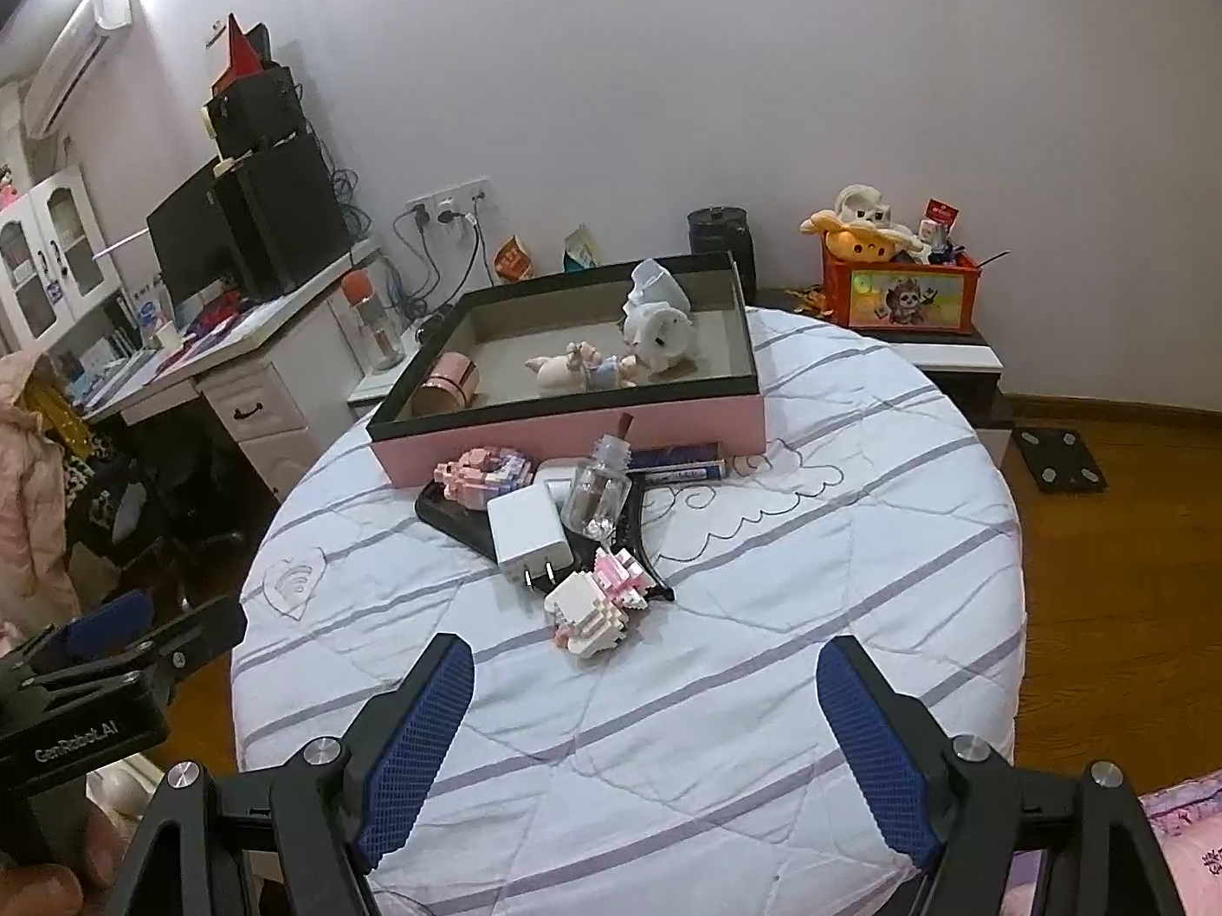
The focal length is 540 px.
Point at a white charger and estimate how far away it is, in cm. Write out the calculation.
Location: (526, 531)
Edge pixels: (494, 540), (560, 520)
Span in the image = sqrt((560 - 494)^2 + (540 - 520)^2) = 69 px
Physical span: about 3.9 cm
Depth = focal length * physical span / span in the image = 540 * 3.9 / 69 = 30.5 cm
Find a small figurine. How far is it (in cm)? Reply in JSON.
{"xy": [579, 368], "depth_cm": 38.2}
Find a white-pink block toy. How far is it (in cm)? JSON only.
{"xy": [596, 607], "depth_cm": 25.3}
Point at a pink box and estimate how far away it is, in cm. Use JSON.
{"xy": [565, 440], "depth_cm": 35.0}
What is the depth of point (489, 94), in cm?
93.6
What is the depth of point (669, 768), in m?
0.212
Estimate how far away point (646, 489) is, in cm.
34.1
